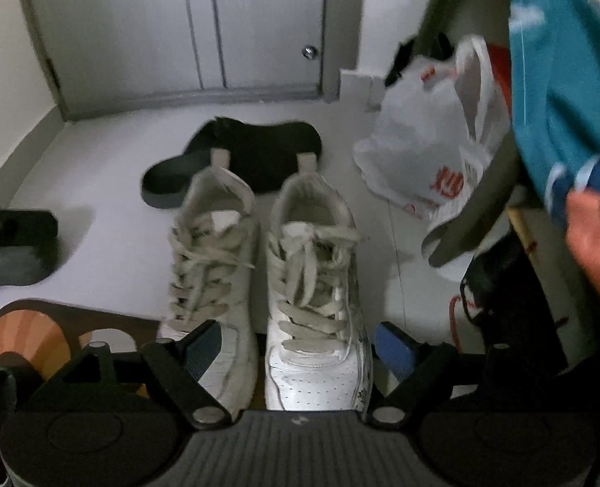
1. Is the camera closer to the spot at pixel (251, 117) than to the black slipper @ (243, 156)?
no
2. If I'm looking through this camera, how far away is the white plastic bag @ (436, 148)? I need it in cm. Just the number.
33.2
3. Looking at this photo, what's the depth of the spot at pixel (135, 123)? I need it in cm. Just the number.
60.3
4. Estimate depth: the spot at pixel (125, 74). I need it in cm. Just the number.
56.9
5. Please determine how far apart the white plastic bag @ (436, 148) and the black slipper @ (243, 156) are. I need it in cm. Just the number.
25.1
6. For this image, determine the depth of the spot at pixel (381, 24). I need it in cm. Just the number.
46.8
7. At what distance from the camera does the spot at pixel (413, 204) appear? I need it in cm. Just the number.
42.5
